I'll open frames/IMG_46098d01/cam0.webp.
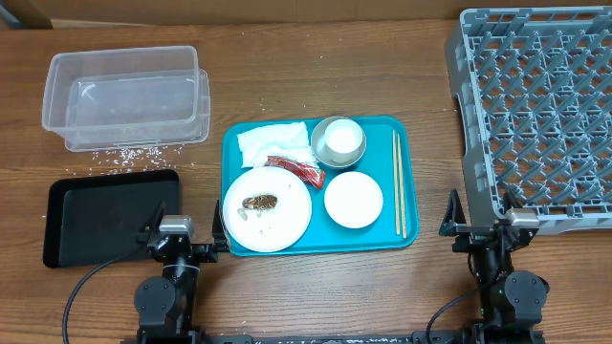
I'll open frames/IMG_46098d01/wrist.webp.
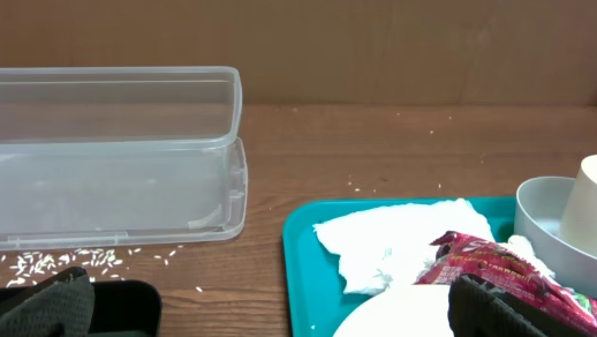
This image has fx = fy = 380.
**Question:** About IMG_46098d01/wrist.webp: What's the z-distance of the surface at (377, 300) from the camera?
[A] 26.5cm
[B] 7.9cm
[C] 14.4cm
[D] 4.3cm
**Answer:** A

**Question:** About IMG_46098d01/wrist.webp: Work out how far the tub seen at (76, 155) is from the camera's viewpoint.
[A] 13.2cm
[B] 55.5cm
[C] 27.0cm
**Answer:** C

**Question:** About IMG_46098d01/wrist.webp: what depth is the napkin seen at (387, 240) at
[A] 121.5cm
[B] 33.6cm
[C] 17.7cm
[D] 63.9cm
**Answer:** B

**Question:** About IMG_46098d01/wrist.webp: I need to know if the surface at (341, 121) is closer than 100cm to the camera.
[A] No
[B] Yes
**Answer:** B

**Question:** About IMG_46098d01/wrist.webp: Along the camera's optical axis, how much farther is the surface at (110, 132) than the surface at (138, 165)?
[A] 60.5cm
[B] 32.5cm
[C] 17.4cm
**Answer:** C

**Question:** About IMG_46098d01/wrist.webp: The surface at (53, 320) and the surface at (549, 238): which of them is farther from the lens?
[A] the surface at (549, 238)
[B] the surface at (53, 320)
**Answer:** A

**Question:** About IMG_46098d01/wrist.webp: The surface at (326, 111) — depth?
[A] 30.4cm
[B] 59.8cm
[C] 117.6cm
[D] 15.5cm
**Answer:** B

